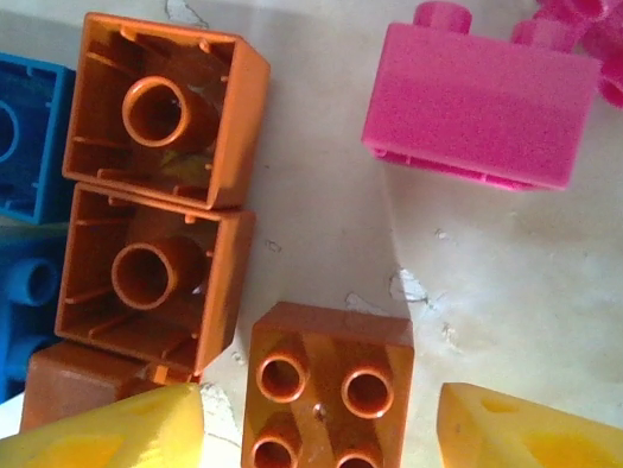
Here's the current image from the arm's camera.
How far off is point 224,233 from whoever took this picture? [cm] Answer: Approximately 8.8 cm.
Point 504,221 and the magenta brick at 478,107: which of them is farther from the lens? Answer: My answer is point 504,221.
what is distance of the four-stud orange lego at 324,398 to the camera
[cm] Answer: The camera is 9.0 cm from the four-stud orange lego at 324,398.
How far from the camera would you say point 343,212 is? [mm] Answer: I'd estimate 105 mm.
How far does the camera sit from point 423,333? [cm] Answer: It's roughly 10.4 cm from the lens.
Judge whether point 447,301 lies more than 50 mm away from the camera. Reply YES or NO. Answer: YES.
